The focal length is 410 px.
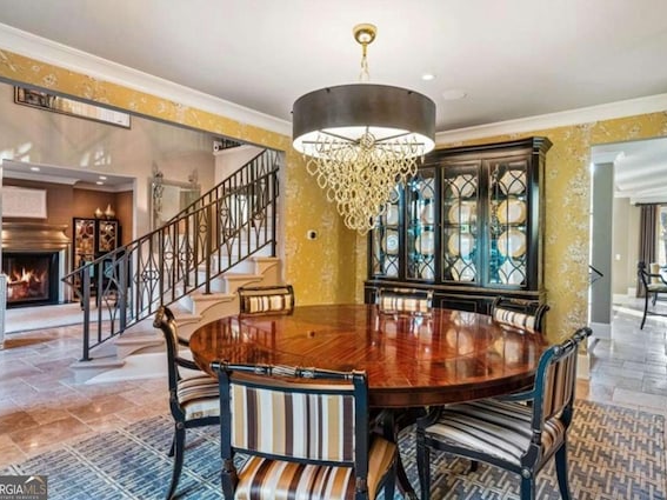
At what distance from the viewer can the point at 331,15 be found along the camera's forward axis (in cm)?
227

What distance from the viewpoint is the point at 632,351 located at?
483cm

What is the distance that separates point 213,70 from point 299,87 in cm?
67

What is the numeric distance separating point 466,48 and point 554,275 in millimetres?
2460

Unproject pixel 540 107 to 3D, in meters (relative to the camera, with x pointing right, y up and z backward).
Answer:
(1.91, 1.31, -3.70)

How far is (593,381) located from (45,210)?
9072mm

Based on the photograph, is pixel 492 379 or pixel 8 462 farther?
pixel 8 462

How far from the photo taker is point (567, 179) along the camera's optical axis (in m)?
3.89

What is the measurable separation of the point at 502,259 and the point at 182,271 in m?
3.62

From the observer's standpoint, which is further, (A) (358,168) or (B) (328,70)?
(B) (328,70)

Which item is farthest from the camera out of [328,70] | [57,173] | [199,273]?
[57,173]

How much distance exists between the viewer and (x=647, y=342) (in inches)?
206

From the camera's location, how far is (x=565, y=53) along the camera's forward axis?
2.62 meters

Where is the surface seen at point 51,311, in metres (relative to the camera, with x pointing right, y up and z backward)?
(-4.92, -1.07, -7.39)

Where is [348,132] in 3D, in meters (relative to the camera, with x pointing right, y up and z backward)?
(0.09, 0.66, -2.30)

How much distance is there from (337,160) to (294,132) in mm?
369

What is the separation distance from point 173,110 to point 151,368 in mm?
2386

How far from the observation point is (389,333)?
7.40 ft

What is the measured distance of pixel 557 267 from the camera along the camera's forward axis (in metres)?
3.96

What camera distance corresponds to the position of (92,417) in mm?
3054

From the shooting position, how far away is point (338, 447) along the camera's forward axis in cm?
126

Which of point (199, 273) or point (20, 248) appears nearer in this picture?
point (199, 273)

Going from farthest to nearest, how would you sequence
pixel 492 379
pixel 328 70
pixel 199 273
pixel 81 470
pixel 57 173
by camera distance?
pixel 57 173 → pixel 199 273 → pixel 328 70 → pixel 81 470 → pixel 492 379
